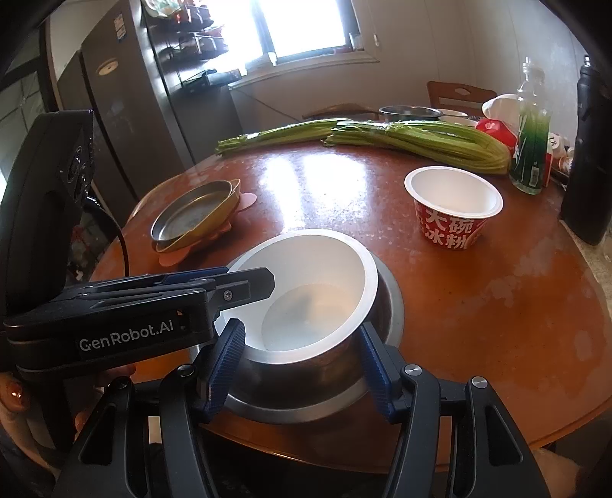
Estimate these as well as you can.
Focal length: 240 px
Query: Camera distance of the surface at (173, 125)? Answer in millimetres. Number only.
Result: 804
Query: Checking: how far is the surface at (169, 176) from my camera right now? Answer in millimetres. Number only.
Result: 957
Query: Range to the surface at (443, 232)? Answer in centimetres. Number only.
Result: 20
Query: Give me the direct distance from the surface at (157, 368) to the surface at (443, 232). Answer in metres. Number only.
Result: 0.31
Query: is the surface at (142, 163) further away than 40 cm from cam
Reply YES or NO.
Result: YES
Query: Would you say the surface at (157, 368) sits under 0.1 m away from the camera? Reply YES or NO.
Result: NO
